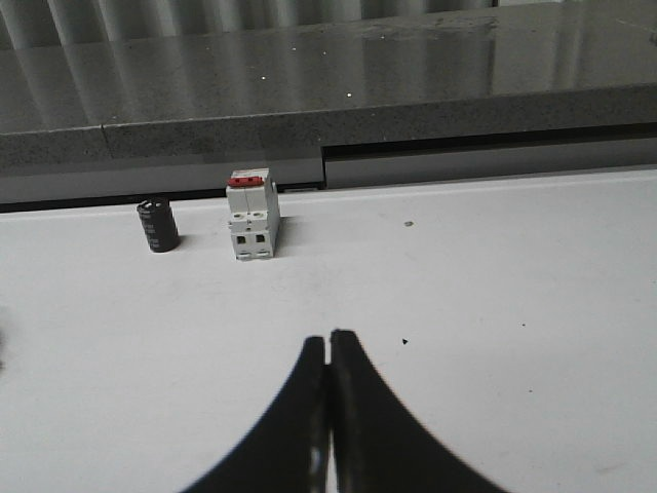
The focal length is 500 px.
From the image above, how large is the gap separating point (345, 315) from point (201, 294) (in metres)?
0.129

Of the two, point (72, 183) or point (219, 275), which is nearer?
point (219, 275)

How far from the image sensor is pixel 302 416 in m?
0.079

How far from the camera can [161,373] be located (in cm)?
35.6

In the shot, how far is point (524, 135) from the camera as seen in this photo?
554 millimetres

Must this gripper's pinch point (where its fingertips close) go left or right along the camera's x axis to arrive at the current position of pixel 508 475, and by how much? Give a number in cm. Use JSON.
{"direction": "right", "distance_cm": 9.3}

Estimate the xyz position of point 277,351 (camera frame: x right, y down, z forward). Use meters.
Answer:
(-0.034, 0.084, 0.365)

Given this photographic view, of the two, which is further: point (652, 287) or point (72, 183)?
point (72, 183)

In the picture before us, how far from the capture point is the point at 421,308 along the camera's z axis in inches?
15.35

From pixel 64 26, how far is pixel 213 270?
2.705 feet

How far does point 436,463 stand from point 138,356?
348mm

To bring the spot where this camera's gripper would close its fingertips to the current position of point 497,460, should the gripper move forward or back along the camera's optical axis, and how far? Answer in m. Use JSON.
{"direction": "forward", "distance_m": 0.160}

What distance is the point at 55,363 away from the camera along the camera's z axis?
1.232ft

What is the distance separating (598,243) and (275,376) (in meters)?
0.304

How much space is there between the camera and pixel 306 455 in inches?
2.70

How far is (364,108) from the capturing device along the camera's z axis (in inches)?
20.48

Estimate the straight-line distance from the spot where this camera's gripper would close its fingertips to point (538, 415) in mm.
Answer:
231

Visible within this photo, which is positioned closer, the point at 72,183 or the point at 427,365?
the point at 427,365

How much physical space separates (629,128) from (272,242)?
405 millimetres

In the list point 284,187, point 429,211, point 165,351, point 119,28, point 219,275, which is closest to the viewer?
point 165,351

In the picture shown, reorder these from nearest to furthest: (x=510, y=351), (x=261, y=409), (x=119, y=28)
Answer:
(x=261, y=409) < (x=510, y=351) < (x=119, y=28)

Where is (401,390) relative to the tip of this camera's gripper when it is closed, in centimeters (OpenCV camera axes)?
(4.6, 6.8, 20.7)

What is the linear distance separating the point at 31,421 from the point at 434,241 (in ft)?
1.128

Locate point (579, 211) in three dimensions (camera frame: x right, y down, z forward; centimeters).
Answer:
(24.7, -2.3, 49.4)

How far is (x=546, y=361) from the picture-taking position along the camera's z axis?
33.4 centimetres

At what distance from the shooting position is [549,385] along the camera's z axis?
0.316m

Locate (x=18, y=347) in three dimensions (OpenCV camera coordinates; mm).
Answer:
(-237, 88, 395)
